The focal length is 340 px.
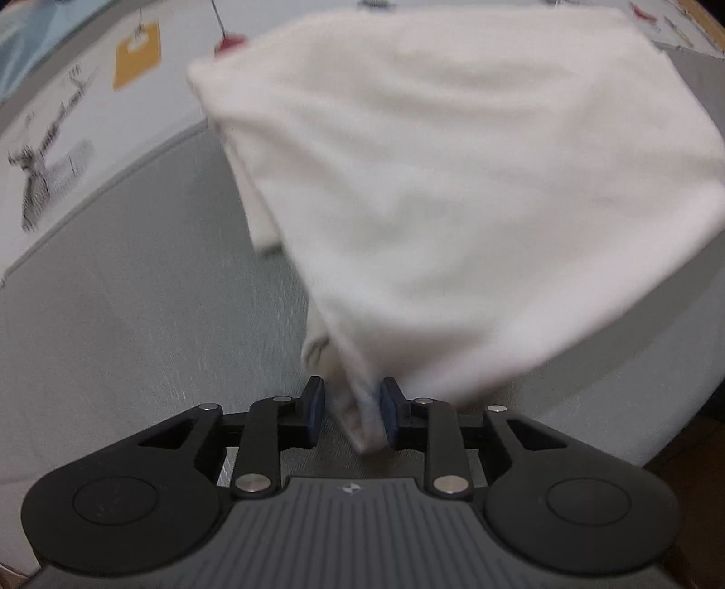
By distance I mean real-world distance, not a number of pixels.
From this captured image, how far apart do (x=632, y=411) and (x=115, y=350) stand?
0.34 metres

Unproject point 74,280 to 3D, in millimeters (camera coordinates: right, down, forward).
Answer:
(-216, -17, 193)

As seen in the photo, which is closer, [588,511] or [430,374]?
[588,511]

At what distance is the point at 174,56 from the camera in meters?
0.23

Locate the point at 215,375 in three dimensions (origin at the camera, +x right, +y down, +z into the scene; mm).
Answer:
(-78, 41, 176)

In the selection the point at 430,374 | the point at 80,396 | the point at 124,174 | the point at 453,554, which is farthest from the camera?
the point at 124,174

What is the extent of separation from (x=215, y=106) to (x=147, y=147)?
97 mm

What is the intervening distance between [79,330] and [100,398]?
0.176 ft

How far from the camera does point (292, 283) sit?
182 millimetres

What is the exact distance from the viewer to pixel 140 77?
0.738 ft

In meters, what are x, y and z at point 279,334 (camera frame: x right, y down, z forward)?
(-0.040, 0.017, 0.178)

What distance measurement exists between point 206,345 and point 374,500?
152mm

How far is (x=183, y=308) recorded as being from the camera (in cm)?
18.3

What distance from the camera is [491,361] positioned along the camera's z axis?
0.455 feet

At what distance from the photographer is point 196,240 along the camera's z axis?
0.623ft

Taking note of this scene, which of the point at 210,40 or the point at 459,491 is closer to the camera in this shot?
the point at 459,491

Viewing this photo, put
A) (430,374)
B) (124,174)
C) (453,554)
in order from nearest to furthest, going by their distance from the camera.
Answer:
(453,554) → (430,374) → (124,174)

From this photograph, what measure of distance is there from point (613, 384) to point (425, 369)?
130mm

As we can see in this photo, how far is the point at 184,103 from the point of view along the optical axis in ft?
0.69

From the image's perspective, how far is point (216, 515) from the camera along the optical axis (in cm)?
4.8

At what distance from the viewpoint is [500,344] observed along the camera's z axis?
0.456 ft

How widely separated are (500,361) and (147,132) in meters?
0.29

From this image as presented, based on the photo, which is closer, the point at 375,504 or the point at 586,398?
the point at 375,504
